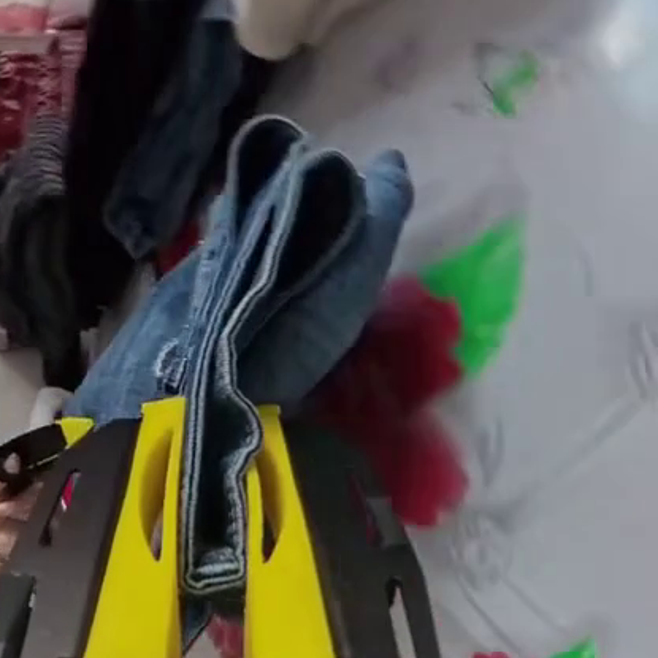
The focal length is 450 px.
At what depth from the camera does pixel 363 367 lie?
0.918 feet

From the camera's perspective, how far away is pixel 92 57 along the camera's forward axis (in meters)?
0.350

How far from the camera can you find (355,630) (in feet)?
0.204

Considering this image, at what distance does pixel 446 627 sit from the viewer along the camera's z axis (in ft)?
0.657

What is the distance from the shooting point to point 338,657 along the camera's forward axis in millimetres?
58

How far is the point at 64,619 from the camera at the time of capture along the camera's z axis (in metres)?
0.051

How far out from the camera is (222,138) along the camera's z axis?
17.46 inches
